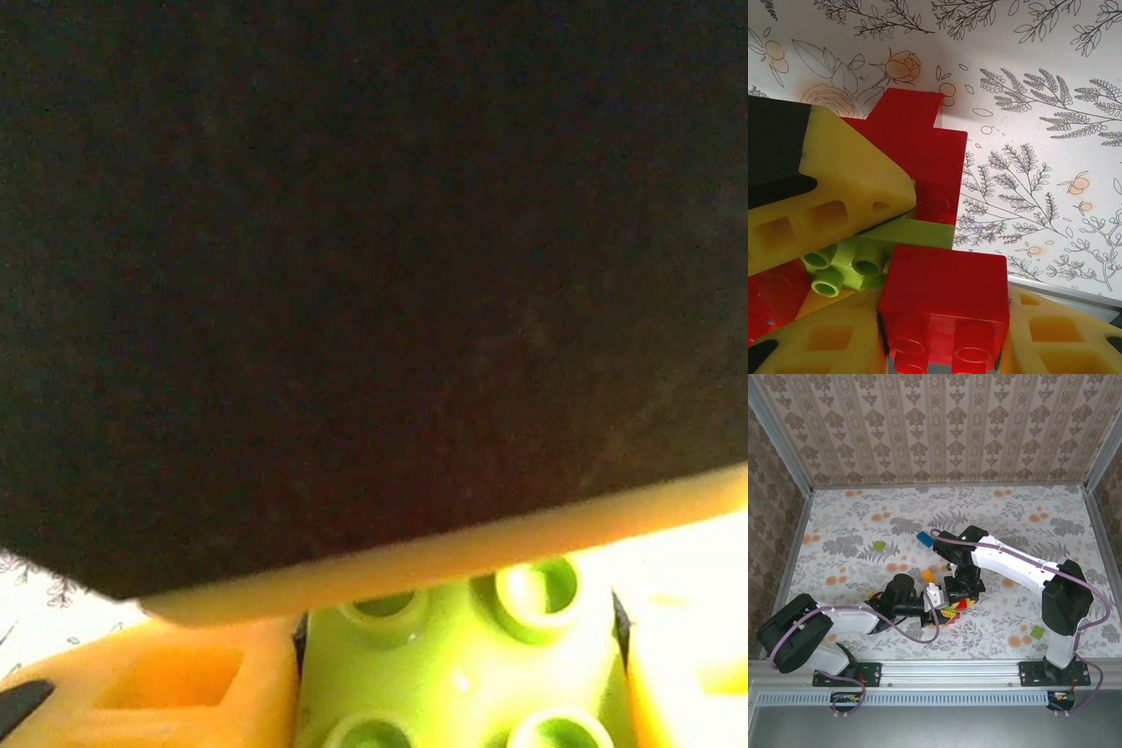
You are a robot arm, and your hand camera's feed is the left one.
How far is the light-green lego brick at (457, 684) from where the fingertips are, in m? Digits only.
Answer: 0.028
